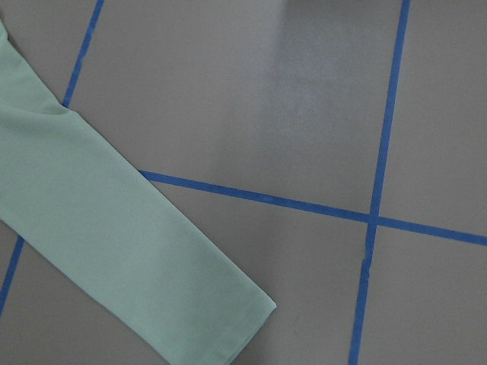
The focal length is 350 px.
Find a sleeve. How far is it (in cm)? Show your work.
Position in the image: (74, 199)
Edge pixels: (47, 259), (137, 171)
Size in pixels = sqrt((137 - 47)^2 + (259 - 171)^2) = 126 px
Physical size ≈ 14.7 cm
Depth = focal length * physical size / size in pixels = 350 * 14.7 / 126 = 40.8 cm
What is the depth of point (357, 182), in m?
0.406
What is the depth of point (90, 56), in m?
0.465
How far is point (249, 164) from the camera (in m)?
0.420
